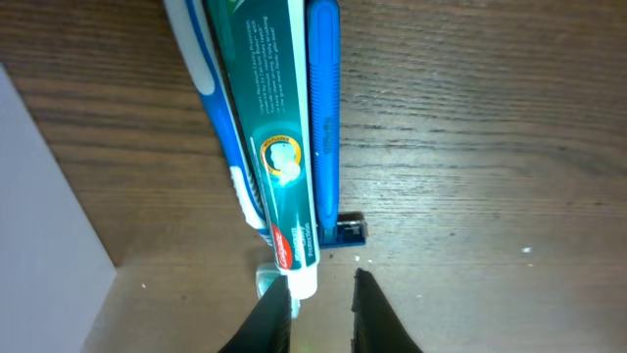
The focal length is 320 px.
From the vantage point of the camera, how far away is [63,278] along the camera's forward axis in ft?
0.45

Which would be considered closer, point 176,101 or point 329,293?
point 176,101

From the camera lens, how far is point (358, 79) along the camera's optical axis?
0.12 metres

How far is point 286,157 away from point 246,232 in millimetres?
67

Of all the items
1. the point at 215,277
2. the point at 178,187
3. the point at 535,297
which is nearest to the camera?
the point at 178,187

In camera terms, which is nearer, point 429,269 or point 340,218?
point 340,218

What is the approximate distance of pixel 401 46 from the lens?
11.6cm

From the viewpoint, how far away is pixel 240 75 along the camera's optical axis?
10.4 centimetres

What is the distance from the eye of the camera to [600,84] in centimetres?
13.3

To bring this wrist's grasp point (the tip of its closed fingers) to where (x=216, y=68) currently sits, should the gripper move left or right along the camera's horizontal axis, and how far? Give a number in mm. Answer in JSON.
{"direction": "left", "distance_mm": 32}

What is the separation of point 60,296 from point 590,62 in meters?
0.24

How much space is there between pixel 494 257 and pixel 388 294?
71mm

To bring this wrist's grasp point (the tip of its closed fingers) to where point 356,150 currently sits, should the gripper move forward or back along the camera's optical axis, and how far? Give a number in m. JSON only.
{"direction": "forward", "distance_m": 0.047}

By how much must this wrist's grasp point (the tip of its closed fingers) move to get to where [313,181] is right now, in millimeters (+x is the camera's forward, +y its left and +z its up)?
(37, -1, 32)

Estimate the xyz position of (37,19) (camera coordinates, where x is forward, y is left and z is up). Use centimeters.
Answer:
(10.1, 8.8, 5.0)

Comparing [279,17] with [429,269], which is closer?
[279,17]

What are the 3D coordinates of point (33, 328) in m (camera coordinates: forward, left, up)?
(0.119, 0.105, -0.058)

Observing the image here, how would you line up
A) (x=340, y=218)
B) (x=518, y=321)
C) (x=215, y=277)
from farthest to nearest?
(x=518, y=321) → (x=215, y=277) → (x=340, y=218)

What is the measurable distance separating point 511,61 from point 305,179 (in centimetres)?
9.3

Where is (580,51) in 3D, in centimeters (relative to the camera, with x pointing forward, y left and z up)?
(12.3, -10.6, 4.8)

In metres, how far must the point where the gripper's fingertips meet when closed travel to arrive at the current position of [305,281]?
0.06

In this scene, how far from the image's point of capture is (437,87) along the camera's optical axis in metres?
0.13

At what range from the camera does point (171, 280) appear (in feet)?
0.61

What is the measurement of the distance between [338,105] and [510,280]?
0.19 meters

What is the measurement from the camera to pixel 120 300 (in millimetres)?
193

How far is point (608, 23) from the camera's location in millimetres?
118

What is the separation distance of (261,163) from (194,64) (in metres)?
0.04
